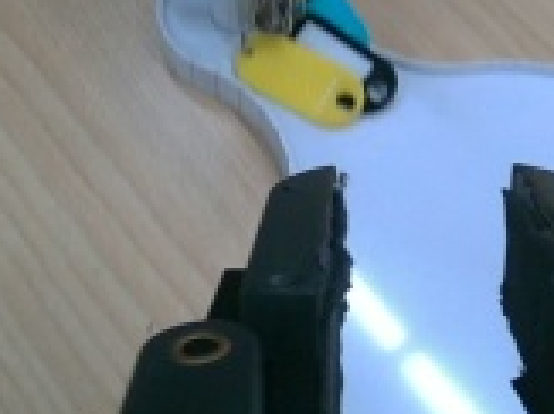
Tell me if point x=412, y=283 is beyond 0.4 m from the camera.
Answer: No.
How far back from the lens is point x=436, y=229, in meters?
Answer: 0.237 m.
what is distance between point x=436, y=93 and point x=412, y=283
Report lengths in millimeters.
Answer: 73 mm.
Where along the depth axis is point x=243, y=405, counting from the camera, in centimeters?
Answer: 6.4 cm.
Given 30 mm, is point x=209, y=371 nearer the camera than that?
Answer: No.
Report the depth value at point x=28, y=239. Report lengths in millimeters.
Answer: 247 mm.
